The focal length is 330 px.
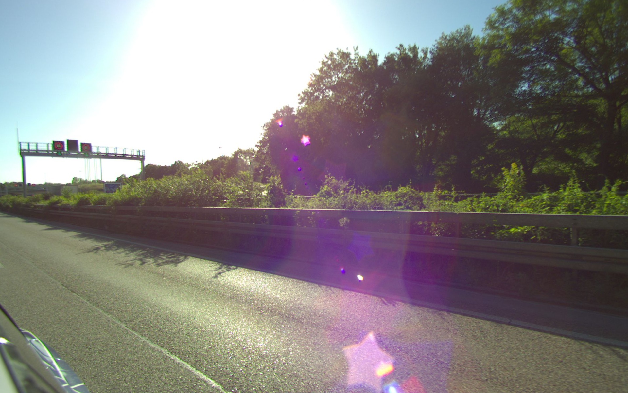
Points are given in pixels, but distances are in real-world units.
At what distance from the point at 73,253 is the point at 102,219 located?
9.10m

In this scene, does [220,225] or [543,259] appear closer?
[543,259]

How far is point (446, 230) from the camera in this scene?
21.6ft

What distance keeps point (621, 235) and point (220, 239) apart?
9.35 m

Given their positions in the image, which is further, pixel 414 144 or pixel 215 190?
pixel 414 144

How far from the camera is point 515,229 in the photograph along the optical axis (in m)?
5.49

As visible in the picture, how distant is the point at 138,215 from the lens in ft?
49.1

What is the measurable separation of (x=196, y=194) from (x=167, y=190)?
8.27ft

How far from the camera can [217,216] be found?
10869mm

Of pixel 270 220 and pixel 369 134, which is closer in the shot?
pixel 270 220

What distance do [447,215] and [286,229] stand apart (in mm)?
3784

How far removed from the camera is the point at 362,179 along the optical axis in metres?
33.4

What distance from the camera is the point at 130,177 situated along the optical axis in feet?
64.3

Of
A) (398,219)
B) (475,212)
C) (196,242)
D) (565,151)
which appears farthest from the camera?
(565,151)

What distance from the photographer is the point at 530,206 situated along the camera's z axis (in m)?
5.92

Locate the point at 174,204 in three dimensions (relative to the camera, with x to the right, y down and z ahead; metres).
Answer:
(-5.09, 0.35, 12.38)

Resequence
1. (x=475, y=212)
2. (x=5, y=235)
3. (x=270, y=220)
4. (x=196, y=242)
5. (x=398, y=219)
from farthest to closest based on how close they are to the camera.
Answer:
1. (x=5, y=235)
2. (x=196, y=242)
3. (x=270, y=220)
4. (x=398, y=219)
5. (x=475, y=212)

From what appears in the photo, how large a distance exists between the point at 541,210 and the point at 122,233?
50.4 feet

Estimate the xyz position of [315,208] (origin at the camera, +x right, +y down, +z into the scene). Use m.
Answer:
(0.18, 0.34, 8.50)

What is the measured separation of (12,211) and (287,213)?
52.8 metres

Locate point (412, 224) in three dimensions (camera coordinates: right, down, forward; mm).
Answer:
(2091, 566, 6586)

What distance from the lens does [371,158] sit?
31902 mm

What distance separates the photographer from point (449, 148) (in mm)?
23964
